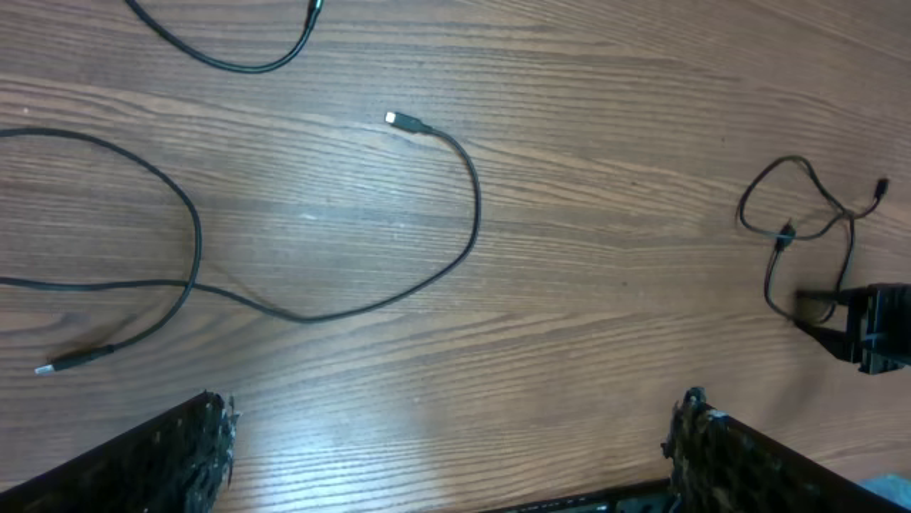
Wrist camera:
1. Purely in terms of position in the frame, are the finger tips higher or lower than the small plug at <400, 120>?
Lower.
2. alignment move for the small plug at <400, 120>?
Left: 4.9 cm, up: 0.2 cm.
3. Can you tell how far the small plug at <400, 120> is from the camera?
About 40.2 cm.
